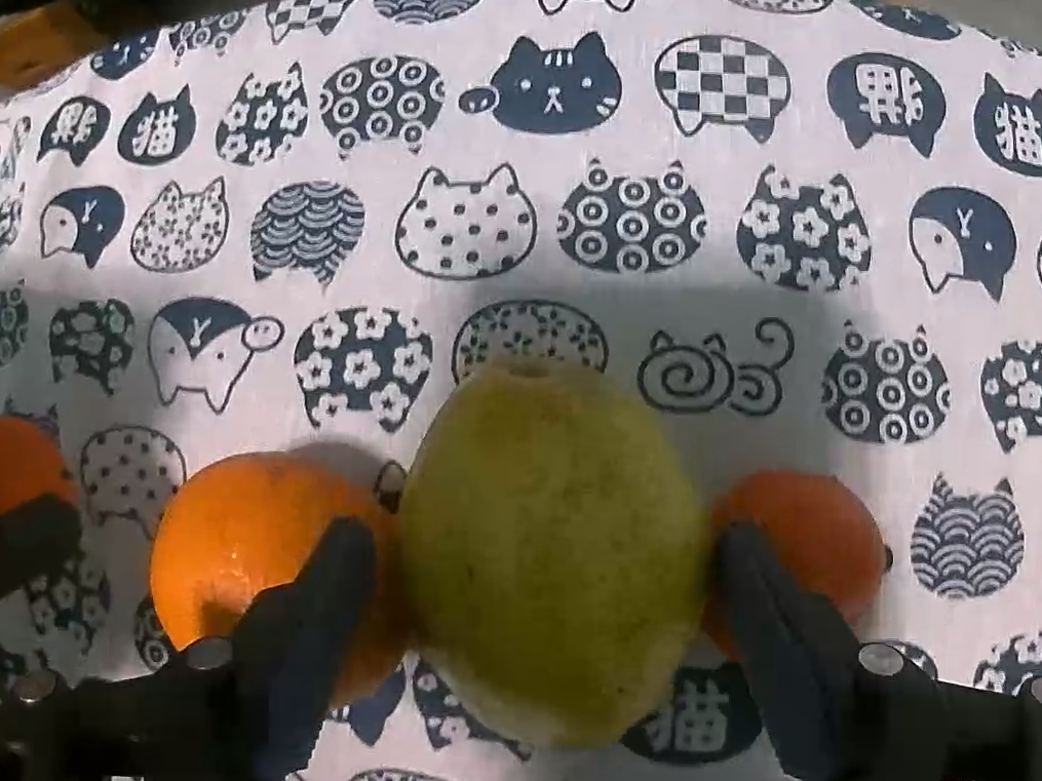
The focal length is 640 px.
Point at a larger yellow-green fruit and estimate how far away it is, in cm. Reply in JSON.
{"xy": [555, 550], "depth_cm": 9.4}
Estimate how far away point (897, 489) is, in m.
0.150
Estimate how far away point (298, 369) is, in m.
0.176
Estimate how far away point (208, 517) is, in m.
0.111
